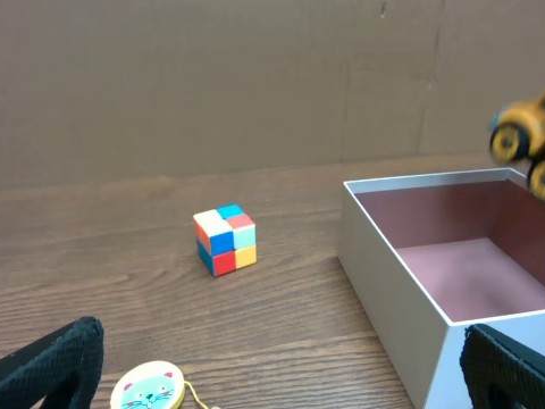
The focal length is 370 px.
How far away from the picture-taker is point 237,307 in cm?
34.3

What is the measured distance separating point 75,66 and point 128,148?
0.130 m

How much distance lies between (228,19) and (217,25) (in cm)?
1.8

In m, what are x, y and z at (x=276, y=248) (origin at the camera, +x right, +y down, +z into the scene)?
(0.005, 0.050, 0.423)

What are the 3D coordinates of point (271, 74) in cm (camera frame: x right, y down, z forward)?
(0.0, -19.5, 55.5)

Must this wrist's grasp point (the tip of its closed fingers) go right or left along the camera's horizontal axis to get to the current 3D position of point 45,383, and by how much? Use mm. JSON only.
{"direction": "left", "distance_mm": 47}

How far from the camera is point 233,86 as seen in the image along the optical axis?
21.83 inches

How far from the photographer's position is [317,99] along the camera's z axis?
0.584 meters

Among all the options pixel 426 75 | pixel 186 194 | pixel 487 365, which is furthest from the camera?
pixel 426 75

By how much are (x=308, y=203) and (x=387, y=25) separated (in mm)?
297

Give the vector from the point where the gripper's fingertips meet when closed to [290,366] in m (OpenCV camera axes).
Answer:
(0.012, 0.092, 0.191)

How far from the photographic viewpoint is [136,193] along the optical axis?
1.805ft

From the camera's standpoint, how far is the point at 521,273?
0.374m

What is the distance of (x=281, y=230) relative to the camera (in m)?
0.456

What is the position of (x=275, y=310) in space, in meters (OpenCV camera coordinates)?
(0.003, 0.097, 0.339)

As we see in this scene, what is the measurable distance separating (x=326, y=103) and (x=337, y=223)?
8.74 inches

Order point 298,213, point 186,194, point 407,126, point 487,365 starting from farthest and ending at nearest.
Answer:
1. point 407,126
2. point 186,194
3. point 298,213
4. point 487,365

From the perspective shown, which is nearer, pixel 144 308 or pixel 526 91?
pixel 144 308

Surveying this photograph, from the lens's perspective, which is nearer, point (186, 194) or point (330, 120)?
point (186, 194)

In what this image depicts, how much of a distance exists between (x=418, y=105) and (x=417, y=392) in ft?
1.635

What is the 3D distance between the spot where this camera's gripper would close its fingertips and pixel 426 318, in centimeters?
16.3

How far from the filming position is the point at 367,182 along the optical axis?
0.364m

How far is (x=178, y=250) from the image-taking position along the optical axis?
0.424 m

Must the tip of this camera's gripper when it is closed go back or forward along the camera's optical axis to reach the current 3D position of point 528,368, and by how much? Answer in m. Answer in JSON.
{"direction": "back", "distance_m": 0.027}

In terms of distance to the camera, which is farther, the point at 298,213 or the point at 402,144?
the point at 402,144

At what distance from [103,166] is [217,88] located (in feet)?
0.705

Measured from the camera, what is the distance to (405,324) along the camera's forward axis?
0.830ft
